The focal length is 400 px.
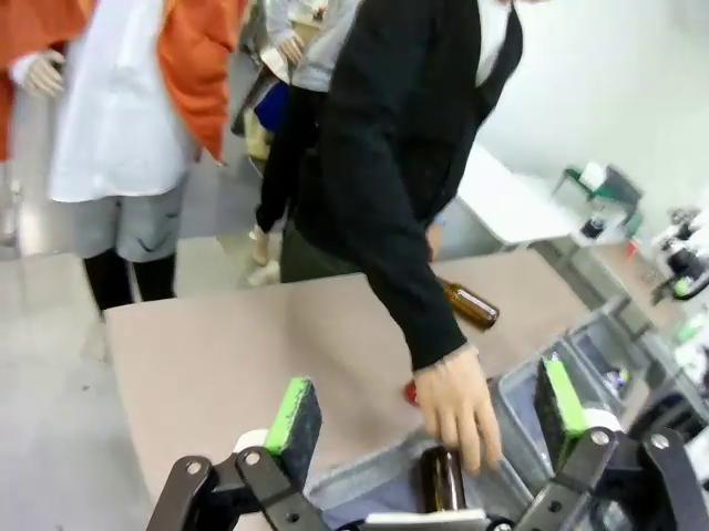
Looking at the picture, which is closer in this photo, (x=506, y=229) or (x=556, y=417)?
(x=556, y=417)

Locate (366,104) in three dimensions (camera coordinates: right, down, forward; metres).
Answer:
(0.015, -0.207, 0.468)

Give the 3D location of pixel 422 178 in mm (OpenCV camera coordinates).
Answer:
(120, -163, 688)

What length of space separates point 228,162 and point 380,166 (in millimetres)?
2158

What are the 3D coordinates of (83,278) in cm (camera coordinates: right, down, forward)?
(-110.4, 2.8, 138.2)

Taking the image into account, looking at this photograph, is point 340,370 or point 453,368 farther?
point 340,370

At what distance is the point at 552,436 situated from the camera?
0.10m

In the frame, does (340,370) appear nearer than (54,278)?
Yes

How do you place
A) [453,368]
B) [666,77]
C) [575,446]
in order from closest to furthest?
[575,446]
[453,368]
[666,77]

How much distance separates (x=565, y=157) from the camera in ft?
9.09

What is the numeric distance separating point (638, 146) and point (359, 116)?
323.9cm

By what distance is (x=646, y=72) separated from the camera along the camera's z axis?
2.36m

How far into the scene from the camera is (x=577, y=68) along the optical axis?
215.8cm

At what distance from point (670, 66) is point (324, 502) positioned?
3680 millimetres

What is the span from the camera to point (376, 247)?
47.2cm

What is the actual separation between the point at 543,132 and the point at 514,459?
254.8 centimetres

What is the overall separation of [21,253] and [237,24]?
1.37 metres

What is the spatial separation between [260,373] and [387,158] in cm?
33.3

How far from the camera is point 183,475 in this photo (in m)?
0.08

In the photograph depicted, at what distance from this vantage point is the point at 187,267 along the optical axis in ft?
5.64

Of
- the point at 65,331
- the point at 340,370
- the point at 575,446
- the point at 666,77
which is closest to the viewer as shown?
the point at 575,446

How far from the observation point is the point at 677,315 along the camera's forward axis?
1.72 m

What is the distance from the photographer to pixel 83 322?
1.26m
